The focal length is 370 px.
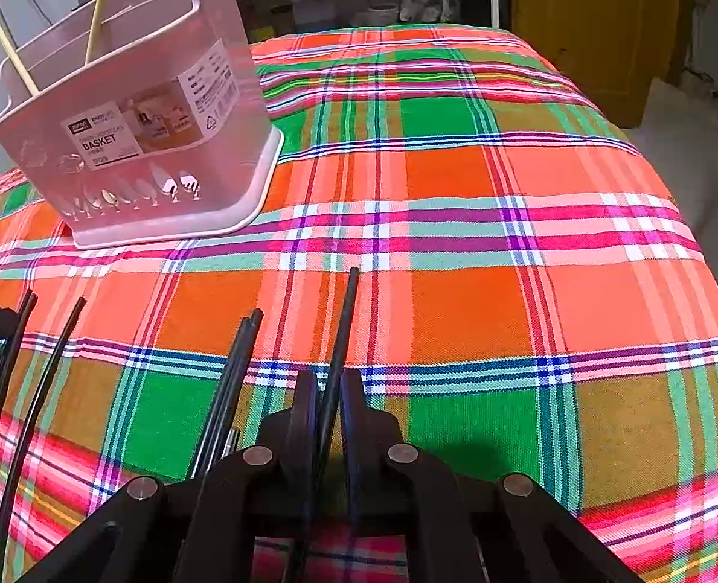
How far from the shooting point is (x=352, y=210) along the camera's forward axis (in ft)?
0.58

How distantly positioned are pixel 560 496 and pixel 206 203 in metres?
0.20

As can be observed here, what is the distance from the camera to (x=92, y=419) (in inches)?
5.01

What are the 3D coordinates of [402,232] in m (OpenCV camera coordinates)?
(0.019, -0.026, 0.162)

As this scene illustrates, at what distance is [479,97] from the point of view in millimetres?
215

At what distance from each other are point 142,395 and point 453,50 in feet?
1.12

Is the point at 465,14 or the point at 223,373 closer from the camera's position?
the point at 223,373

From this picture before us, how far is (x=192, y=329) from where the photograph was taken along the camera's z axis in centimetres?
14.9

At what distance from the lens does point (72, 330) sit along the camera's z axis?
157 millimetres

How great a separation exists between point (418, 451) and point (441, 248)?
9.5cm

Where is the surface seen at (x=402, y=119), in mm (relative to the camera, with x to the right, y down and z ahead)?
(29, -106, 212)

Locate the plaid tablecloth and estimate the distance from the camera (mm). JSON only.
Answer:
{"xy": [478, 271], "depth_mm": 144}

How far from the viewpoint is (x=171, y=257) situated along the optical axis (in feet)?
0.58

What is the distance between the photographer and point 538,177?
169 millimetres

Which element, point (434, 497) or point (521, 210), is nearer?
point (434, 497)

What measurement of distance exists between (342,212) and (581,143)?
150 millimetres

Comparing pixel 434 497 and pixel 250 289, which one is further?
pixel 250 289

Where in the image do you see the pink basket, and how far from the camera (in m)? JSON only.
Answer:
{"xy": [147, 125], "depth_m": 0.131}

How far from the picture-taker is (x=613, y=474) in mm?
90

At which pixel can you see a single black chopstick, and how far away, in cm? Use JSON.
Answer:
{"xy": [343, 318], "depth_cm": 14.2}
